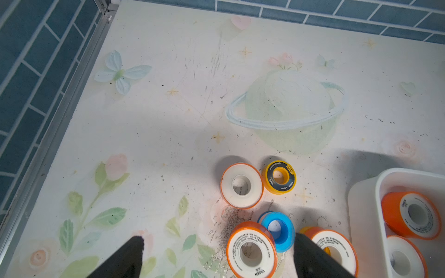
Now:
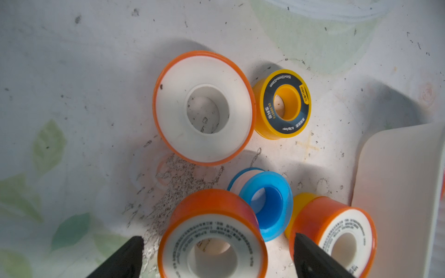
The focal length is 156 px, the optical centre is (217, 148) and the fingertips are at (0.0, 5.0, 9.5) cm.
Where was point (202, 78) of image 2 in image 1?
[237, 173]
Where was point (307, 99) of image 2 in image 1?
[292, 171]
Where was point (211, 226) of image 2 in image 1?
[247, 236]
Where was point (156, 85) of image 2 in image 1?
[221, 178]
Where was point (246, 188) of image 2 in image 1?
[264, 220]
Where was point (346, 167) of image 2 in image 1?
[339, 208]
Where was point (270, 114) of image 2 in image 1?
[272, 182]
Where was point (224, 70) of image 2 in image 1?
[246, 168]
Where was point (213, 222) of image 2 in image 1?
[248, 234]
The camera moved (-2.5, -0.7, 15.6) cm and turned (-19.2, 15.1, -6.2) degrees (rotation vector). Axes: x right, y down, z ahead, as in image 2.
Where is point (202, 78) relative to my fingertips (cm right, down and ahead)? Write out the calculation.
Same point in image 1: (237, 173)
Lens distortion: small, but non-square pixels can throw off triangulation
Depth ≈ 10.7 cm
Right of the camera ≈ -1.1 cm
Down from the camera ≈ -4.5 cm
From the fingertips = (right, down, depth) − fingertips = (-1.1, -4.5, 10.7) − (0.0, 5.0, 9.5) = (-1.1, -9.5, 1.2) cm
Between the fingers? no
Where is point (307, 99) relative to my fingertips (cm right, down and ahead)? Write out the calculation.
Same point in image 1: (292, 171)
Lens distortion: small
Without the rotation = (292, 171) rotated by (19.2, -15.1, 6.2) degrees = (246, 124)
Shift in x = 246 − 307 = -61 px
Pixels from centre = 246 − 217 = 29 px
Depth = (focal length × move right − pixels from centre × move ahead) / shift = (156 × (-2.5) − 29 × 15.6) / (-61) = (-390 − 452.4) / (-61) = -842.4 / (-61) = 13.8 cm
Right of the camera ≈ 8.0 cm
Down from the camera ≈ -4.1 cm
From the fingertips = (right, down, depth) − fingertips = (8.0, -4.1, 13.8) − (0.0, 5.0, 9.5) = (8.0, -9.1, 4.3) cm
Between the fingers? no
